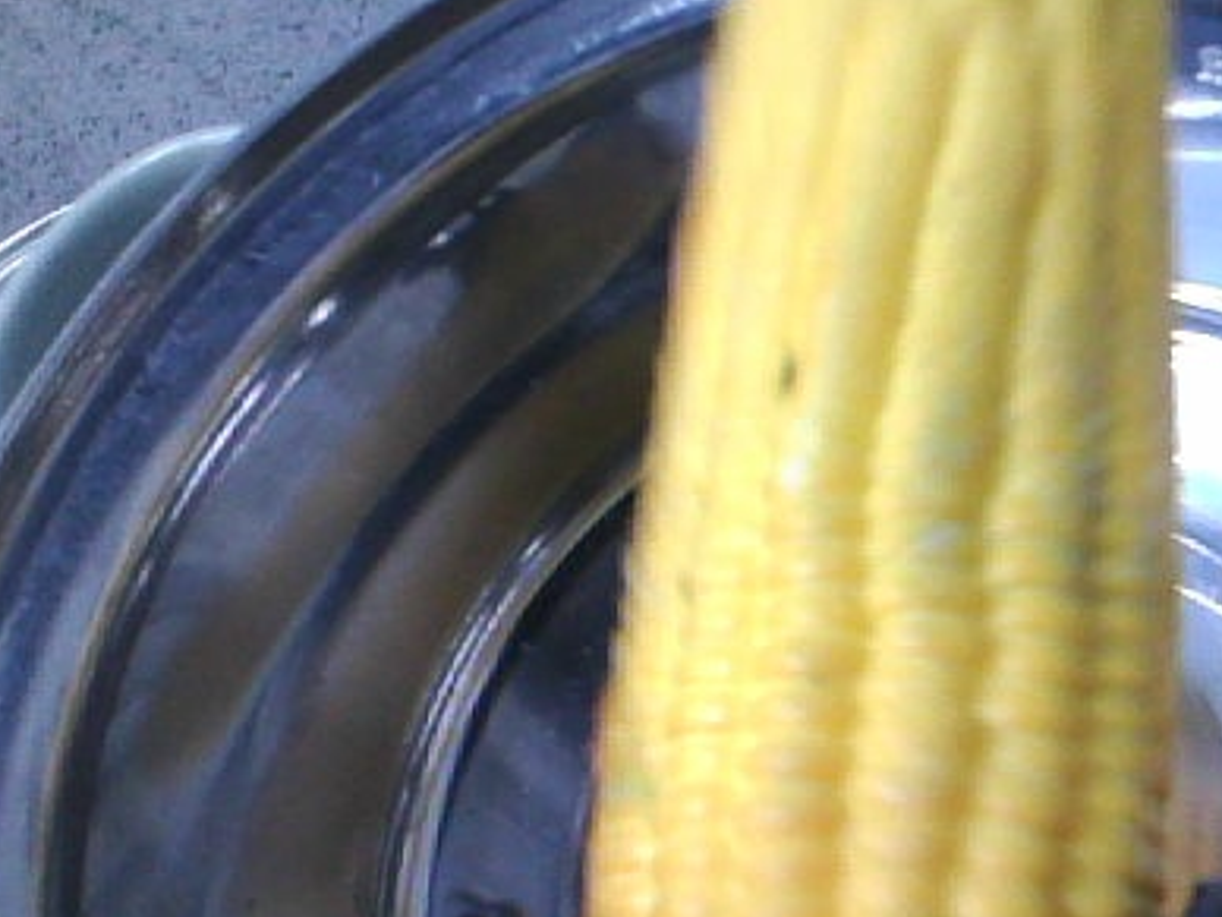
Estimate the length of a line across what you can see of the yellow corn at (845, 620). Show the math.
Physical size ~ 4.3 cm
Edges: (623, 604), (1176, 645)
Apparent size = sqrt((1176 - 623)**2 + (645 - 604)**2) = 555 px
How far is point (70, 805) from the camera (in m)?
0.197
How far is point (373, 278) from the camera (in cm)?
21.6
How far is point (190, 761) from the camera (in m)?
0.213
